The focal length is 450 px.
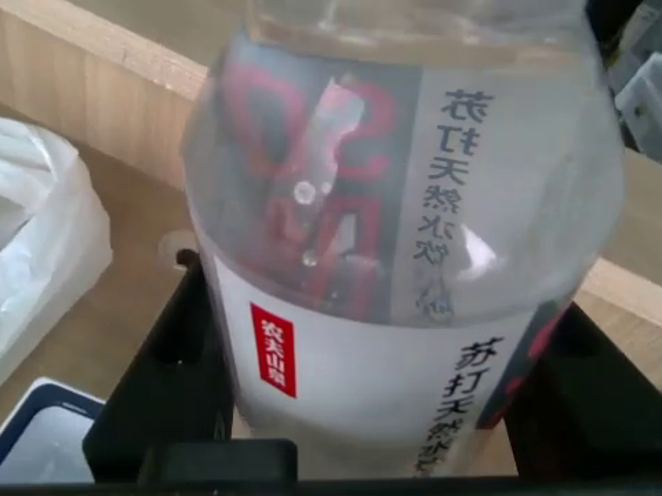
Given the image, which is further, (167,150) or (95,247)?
(167,150)

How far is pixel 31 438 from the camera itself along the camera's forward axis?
28.4 centimetres

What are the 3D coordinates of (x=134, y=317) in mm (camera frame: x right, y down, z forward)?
(-188, 67, 425)

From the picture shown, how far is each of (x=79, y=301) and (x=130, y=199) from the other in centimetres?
14.4

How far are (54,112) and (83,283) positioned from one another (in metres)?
0.255

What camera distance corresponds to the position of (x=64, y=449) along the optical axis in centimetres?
28.8

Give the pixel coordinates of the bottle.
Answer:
(399, 247)

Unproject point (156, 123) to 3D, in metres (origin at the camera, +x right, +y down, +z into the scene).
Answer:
(-0.190, -0.136, 0.484)

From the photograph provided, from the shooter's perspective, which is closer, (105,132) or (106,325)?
(106,325)

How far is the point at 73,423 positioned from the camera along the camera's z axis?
0.297 m

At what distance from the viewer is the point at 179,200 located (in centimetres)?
53.4

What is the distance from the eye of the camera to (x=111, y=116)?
497mm

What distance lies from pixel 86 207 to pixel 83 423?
178 millimetres

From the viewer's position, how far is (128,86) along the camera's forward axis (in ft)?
1.529

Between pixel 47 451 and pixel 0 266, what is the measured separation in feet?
0.453

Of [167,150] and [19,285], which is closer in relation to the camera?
[19,285]

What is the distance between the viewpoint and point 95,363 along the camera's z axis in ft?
1.261

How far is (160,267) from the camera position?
0.468m
